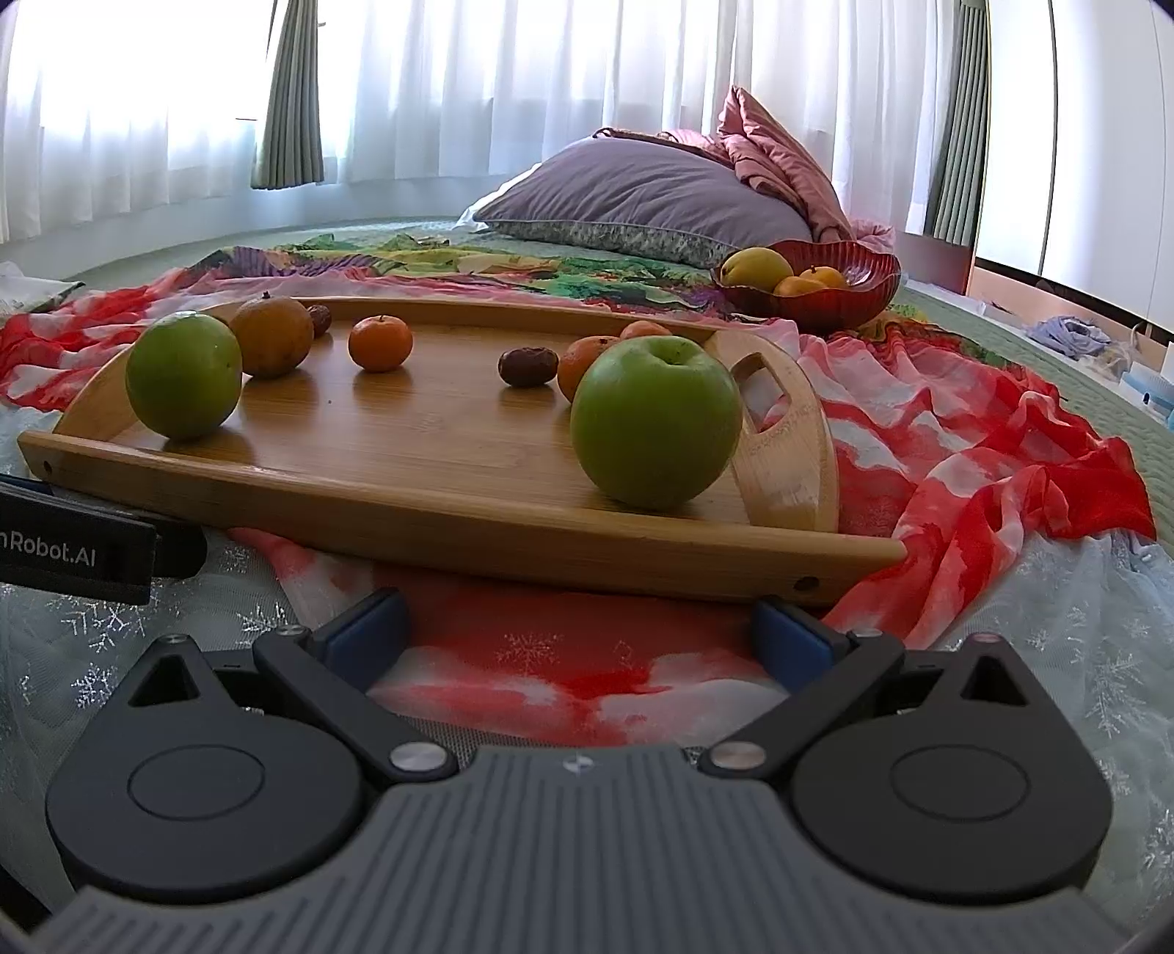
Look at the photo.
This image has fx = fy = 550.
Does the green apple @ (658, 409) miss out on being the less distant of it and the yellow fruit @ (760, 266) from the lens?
no
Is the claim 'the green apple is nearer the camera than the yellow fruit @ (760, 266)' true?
yes
